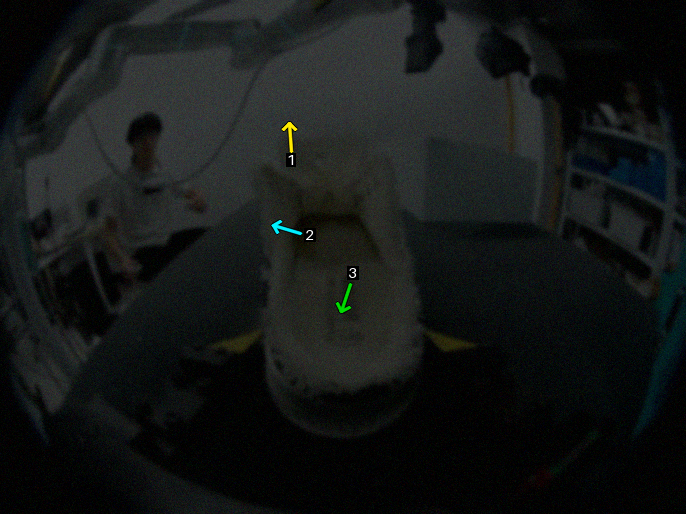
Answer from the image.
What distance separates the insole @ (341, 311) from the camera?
The estimated depth of the insole @ (341, 311) from the camera is 12 centimetres.
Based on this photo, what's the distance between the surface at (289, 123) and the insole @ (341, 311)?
Measured point to point, the surface at (289, 123) and the insole @ (341, 311) are 140 centimetres apart.
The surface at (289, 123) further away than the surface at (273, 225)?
Yes.
